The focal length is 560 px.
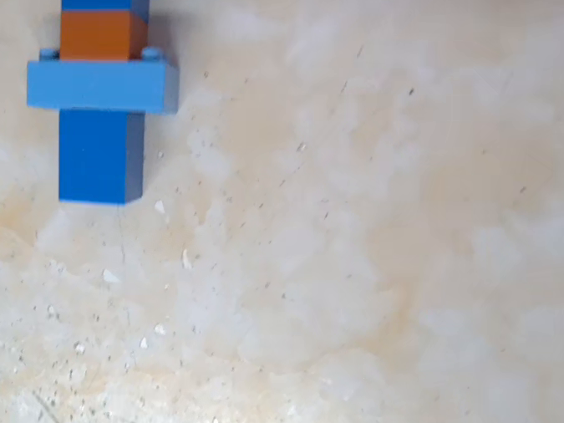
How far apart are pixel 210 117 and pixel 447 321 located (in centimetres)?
13.6

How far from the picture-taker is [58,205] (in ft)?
0.89

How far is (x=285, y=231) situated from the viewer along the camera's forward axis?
0.892ft

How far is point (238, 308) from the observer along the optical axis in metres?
0.28

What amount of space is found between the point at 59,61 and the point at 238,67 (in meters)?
0.08

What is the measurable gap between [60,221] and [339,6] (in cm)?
16.0

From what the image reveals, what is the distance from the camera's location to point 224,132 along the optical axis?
0.880ft

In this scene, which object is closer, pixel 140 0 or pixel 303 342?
pixel 140 0

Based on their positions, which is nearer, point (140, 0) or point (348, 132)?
point (140, 0)

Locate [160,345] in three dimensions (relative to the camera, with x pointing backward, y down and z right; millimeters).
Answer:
(-278, 64, -63)

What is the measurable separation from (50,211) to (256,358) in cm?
12.6

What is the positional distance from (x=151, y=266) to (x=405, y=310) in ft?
0.39

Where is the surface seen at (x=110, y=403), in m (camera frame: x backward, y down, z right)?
(-0.282, 0.095, -0.091)

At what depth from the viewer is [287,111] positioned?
0.875ft

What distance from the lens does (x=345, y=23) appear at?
26.3cm

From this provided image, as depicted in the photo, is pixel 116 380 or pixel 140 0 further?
pixel 116 380

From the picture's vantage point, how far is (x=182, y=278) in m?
0.28

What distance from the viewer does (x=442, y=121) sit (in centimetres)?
26.7

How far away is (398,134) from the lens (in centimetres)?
26.7

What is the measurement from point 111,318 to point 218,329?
5.6 cm

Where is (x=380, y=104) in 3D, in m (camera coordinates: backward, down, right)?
(-0.266, -0.042, 0.038)
